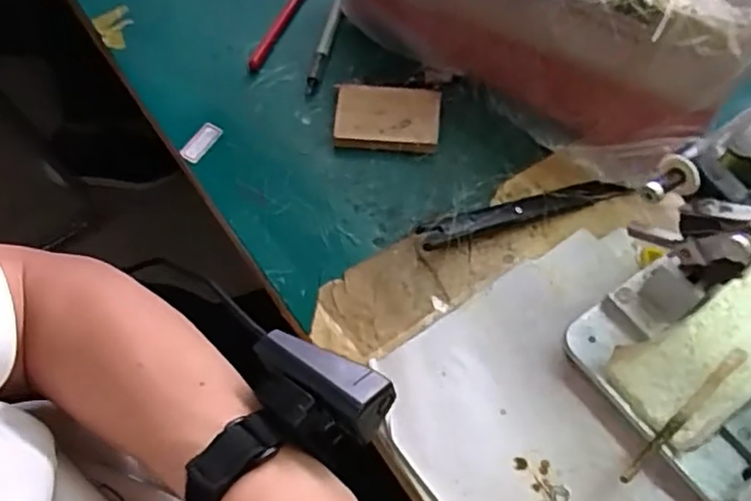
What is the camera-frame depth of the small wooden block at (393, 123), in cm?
46.6
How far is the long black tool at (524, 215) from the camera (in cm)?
43.0
